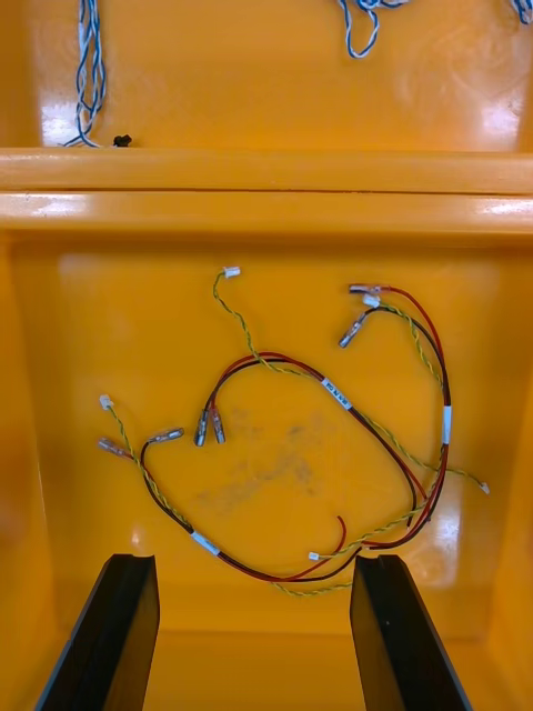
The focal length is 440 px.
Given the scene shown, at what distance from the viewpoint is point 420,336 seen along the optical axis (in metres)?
0.250

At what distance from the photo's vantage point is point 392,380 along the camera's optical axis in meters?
0.256

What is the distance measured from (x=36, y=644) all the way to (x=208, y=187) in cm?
30.1

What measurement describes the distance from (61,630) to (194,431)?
0.597 feet

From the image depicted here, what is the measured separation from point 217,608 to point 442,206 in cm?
28.2

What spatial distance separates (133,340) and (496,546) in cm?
26.5

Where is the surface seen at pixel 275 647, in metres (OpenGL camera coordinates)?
(0.013, -0.199, -0.296)

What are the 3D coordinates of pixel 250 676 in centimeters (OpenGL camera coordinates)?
(-0.4, -20.5, -27.7)

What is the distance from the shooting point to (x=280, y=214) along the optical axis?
17.3 centimetres

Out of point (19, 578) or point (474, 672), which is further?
point (474, 672)

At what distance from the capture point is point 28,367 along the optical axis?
0.258 metres

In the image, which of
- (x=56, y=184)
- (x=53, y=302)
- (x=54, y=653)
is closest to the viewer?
(x=56, y=184)

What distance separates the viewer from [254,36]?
0.700ft

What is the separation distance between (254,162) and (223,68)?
8.6 cm

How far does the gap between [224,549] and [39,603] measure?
12.7cm

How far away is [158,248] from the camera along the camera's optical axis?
0.239 metres

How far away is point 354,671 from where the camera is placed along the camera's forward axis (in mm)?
282

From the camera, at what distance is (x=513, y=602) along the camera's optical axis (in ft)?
0.899

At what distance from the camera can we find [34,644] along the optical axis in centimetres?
27.9

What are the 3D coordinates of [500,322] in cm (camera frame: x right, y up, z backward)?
(13.8, 1.8, -24.7)

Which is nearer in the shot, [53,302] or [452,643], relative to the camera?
[53,302]

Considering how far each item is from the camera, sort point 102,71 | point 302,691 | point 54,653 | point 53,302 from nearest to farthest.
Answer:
1. point 102,71
2. point 53,302
3. point 302,691
4. point 54,653

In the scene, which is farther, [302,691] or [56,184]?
[302,691]
